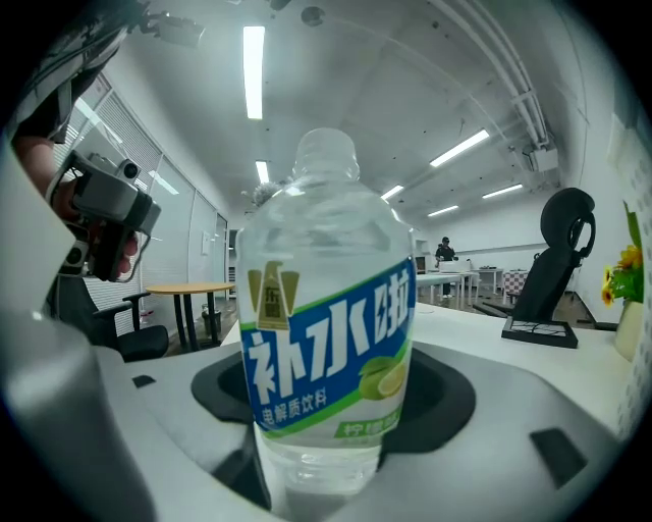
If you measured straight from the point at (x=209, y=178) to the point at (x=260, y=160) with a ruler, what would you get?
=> approx. 1.47 m
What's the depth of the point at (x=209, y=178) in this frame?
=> approx. 2.74 m
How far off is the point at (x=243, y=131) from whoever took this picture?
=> approx. 2.32 m
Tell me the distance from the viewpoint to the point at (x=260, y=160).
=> approx. 2.42 m
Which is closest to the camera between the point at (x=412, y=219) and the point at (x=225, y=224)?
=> the point at (x=225, y=224)
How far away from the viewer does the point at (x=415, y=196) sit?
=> approx. 4.96 m
